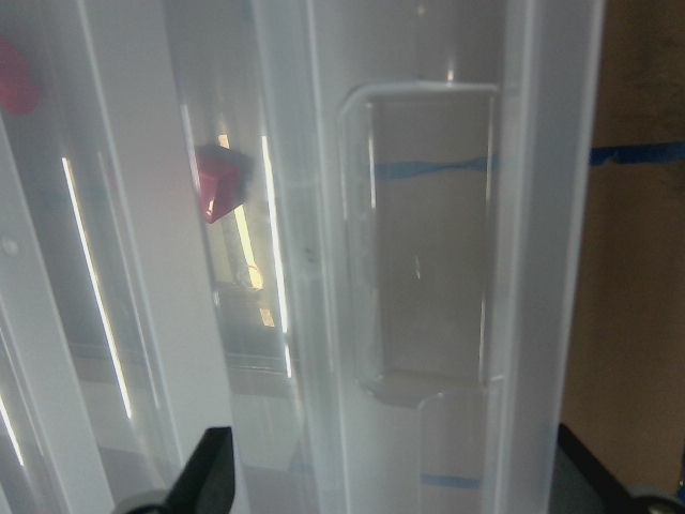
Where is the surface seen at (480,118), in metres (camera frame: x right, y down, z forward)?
(0.075, -0.077, 0.282)

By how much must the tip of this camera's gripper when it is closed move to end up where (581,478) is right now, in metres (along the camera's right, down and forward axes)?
(0.044, -0.007, -0.043)

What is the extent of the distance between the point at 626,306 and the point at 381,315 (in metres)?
0.15

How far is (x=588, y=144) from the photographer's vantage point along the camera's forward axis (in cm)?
27.4

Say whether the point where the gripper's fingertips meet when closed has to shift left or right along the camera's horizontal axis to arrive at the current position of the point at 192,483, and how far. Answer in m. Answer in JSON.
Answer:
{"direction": "left", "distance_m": 0.047}

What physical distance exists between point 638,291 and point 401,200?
5.99 inches

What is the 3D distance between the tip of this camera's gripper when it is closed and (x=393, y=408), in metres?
0.21

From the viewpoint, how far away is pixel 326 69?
28.9cm

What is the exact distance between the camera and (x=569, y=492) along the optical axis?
124mm

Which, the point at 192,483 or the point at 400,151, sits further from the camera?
the point at 400,151

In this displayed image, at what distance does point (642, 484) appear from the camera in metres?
0.34

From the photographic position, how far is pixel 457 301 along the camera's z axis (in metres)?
0.32

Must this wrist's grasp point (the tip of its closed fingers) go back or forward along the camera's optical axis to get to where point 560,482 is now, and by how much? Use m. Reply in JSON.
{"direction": "back", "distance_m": 0.030}

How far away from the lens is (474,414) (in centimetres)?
35.0

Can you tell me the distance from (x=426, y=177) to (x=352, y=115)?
0.06 m

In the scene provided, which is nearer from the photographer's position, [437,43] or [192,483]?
[192,483]

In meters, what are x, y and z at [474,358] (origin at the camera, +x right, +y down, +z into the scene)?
(0.085, 0.071, 0.335)

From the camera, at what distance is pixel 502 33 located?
0.870ft

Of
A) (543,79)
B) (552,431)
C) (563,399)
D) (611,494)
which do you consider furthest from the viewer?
(563,399)

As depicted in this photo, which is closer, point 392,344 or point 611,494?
point 611,494

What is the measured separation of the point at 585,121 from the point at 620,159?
0.095ft

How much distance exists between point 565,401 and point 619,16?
235 mm

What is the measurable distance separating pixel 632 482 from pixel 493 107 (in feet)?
0.91

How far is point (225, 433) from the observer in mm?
140

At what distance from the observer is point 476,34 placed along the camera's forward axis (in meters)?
0.27

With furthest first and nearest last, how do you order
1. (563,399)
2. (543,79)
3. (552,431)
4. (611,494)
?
(563,399) > (543,79) > (552,431) > (611,494)

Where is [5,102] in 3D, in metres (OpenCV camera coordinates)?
(-0.244, -0.107, 0.349)
